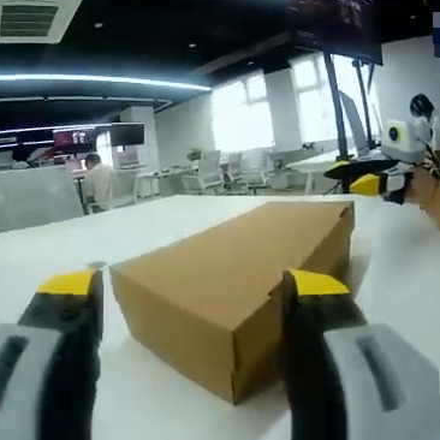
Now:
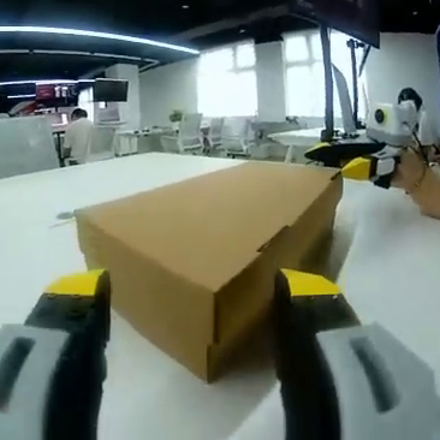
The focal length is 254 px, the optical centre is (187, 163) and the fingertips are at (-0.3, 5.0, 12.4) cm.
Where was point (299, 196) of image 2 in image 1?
[314, 232]
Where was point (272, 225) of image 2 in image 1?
[289, 262]
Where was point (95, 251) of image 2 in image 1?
[132, 301]
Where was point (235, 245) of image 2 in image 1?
[255, 284]
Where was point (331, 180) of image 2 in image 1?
[341, 216]
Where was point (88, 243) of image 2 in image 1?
[121, 293]
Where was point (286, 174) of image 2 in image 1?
[302, 212]
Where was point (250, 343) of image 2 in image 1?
[267, 368]
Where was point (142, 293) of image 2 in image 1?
[174, 336]
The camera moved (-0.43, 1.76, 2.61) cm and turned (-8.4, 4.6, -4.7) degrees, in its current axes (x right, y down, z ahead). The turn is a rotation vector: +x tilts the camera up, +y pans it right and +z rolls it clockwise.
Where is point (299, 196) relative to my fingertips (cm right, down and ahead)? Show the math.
Same point in image 1: (314, 232)
Lens distortion: too large to triangulate
Depth by eye ≈ 21.5 cm
Right of the camera ≈ 10.3 cm
Down from the camera ≈ 3.0 cm
Offset = (right, down, depth) − fingertips = (10.3, 3.0, 21.5) − (-0.3, 5.0, 12.4) = (10.6, -2.0, 9.1) cm
Would the fingertips close on that exact spot? no
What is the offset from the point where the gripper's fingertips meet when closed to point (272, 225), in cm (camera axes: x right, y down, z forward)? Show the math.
Same point in image 1: (289, 262)
Lens distortion: too large to triangulate
Depth by eye ≈ 16.2 cm
Right of the camera ≈ 5.8 cm
Down from the camera ≈ 4.2 cm
Offset = (right, down, depth) − fingertips = (5.8, 4.2, 16.2) − (-0.3, 5.0, 12.4) = (6.1, -0.8, 3.8) cm
Would the fingertips close on that exact spot? no
